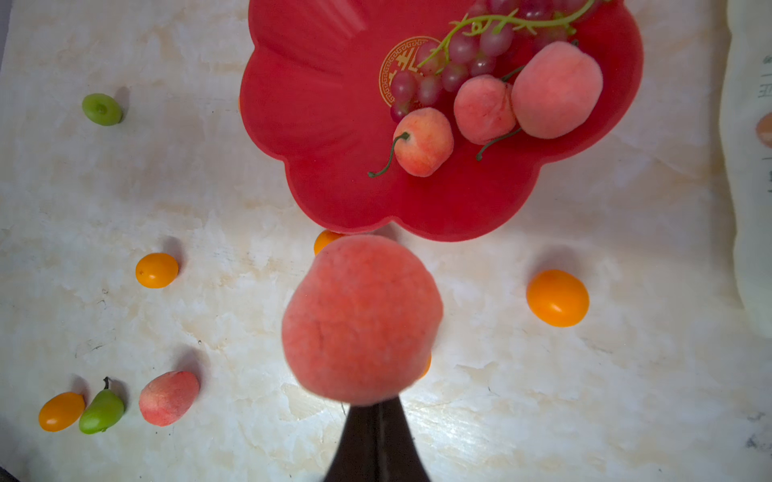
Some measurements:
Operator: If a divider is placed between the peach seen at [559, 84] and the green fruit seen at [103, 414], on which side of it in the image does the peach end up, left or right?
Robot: right
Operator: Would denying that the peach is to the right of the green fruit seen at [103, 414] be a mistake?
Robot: yes
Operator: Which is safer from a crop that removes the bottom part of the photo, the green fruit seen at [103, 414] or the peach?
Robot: the peach
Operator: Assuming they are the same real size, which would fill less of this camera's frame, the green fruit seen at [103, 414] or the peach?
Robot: the green fruit
